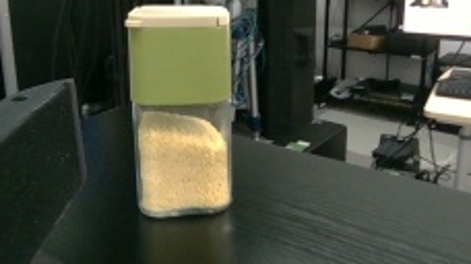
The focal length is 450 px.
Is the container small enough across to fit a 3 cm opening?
no
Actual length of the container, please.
Best guess, 12.7 cm.
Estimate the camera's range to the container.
25.5 cm from the camera.
